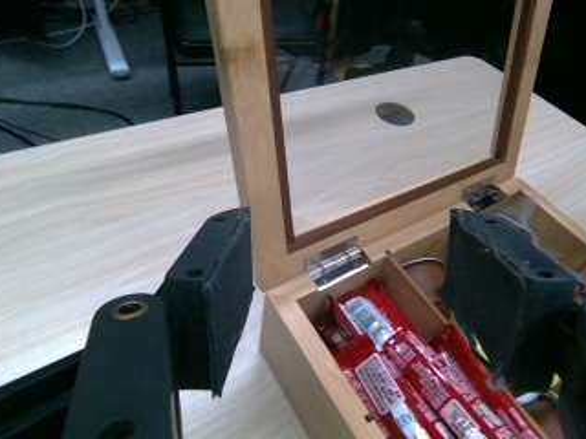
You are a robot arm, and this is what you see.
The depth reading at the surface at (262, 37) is 0.160 m.
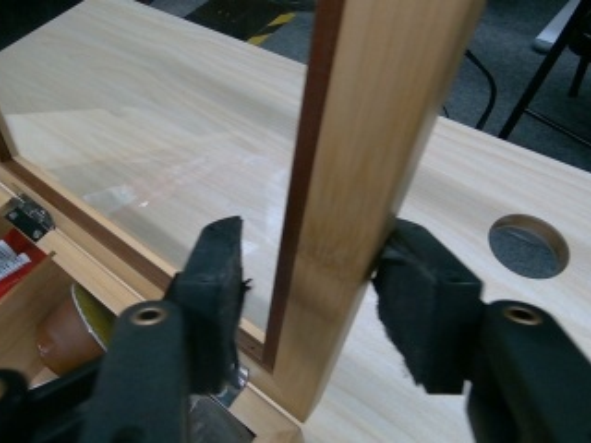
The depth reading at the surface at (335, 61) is 0.062 m.
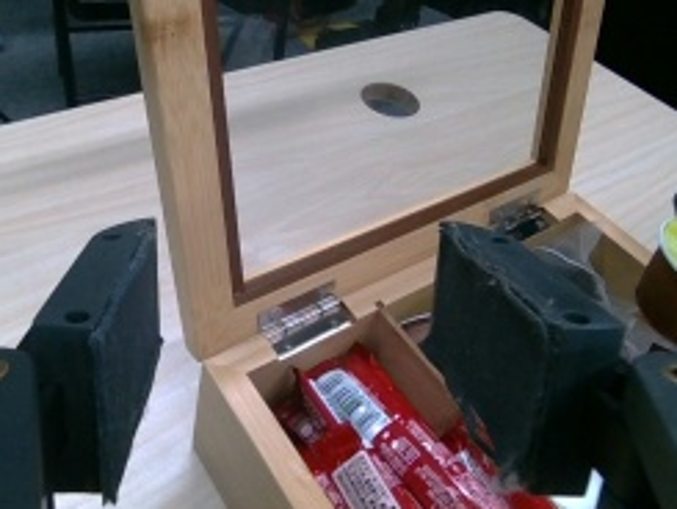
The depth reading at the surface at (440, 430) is 0.244 m.
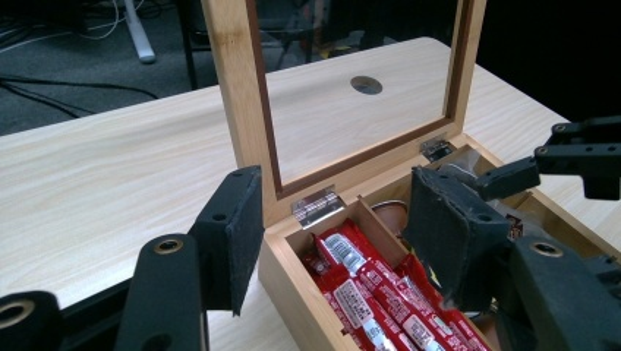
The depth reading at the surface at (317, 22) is 0.181 m.
